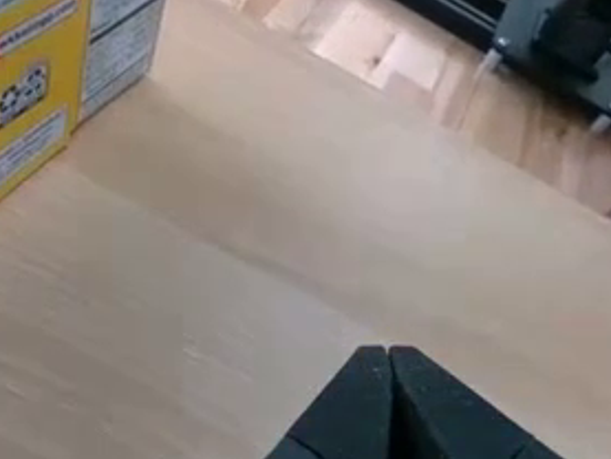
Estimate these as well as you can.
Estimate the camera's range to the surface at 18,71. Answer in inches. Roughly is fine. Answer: That's 7 inches.
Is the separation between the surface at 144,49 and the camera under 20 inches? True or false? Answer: True
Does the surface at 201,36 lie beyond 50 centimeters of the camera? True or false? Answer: False
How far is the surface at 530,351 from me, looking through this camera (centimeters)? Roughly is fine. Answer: I'd estimate 23 centimeters.
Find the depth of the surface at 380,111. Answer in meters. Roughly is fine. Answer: Roughly 0.27 meters from the viewpoint.
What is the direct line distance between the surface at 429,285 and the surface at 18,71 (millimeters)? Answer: I get 134 millimeters.
